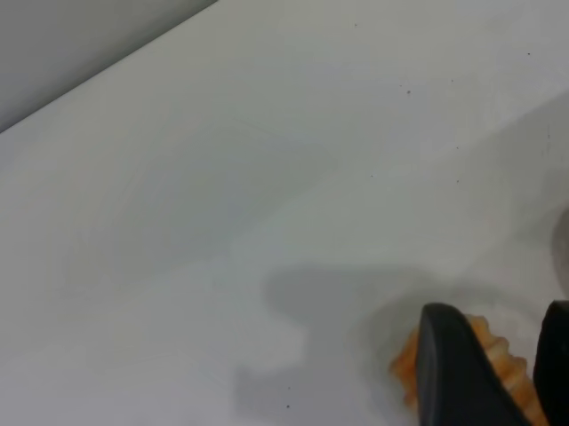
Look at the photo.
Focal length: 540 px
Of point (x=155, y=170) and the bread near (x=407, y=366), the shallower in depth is the bread near (x=407, y=366).
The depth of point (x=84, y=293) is 351 mm.
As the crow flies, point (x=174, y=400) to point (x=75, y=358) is 70 mm.
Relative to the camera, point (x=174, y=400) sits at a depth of 328 mm.
